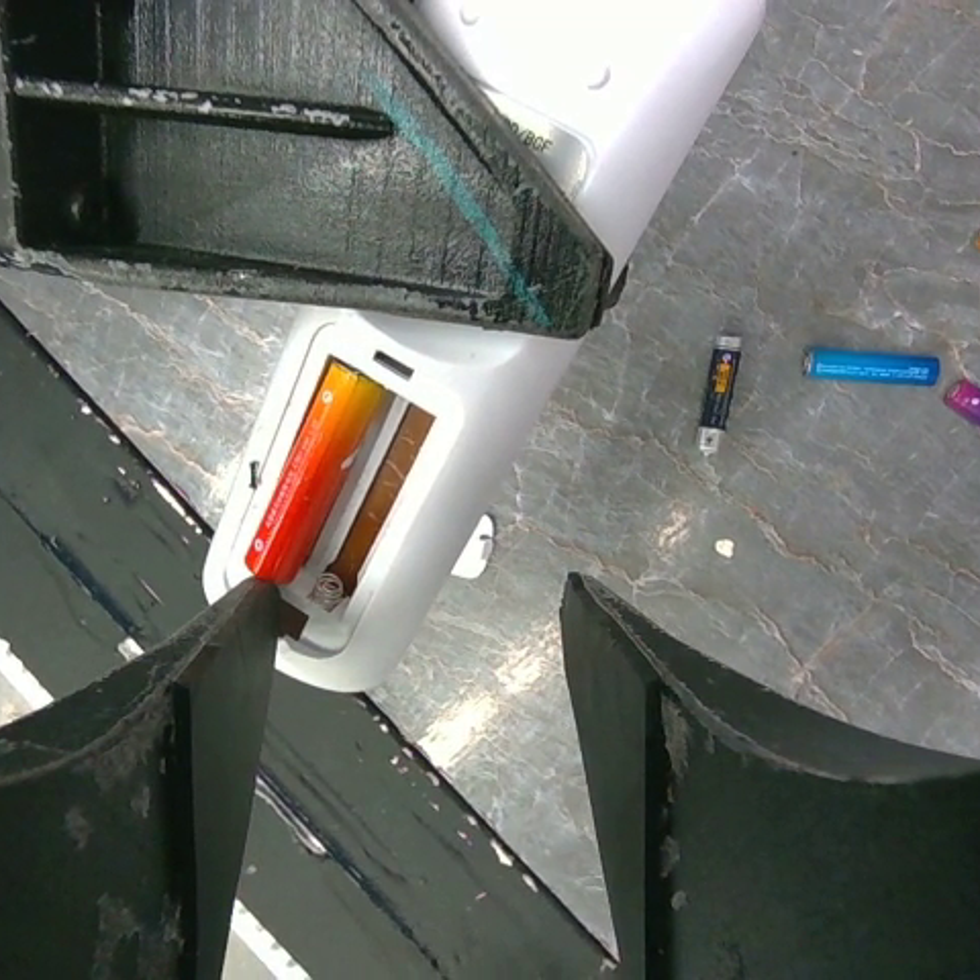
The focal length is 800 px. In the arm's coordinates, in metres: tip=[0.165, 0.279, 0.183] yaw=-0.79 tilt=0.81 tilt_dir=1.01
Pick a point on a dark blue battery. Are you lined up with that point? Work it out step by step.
Dark blue battery: pixel (823, 362)
Where the gripper would land, going straight down: (415, 588)
Error right in the image: about 0.109 m
Error up in the image: about 0.049 m
Image right, in the arm's axes = (cos(yaw), sin(yaw)) = (cos(-0.79), sin(-0.79)) = (0.704, -0.710)
Image up, in the arm's axes = (-sin(yaw), cos(yaw)) = (0.710, 0.704)
Move = error right * image right + error up * image up = 0.109 * (0.704, -0.710) + 0.049 * (0.710, 0.704) = (0.112, -0.043) m
Target = tip + move = (0.165, 0.279) + (0.112, -0.043) = (0.277, 0.236) m
Length of the move = sqrt(0.112^2 + (-0.043)^2) = 0.120 m
Lined up (within 0.02 m)? 0.120 >= 0.02, so no
